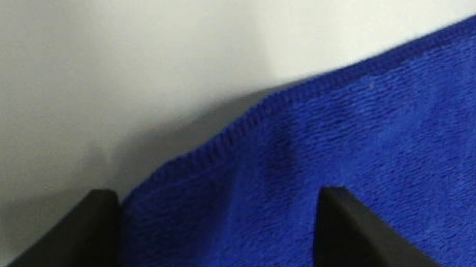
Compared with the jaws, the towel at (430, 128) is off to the right.
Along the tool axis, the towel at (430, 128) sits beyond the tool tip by 5.8 centimetres.
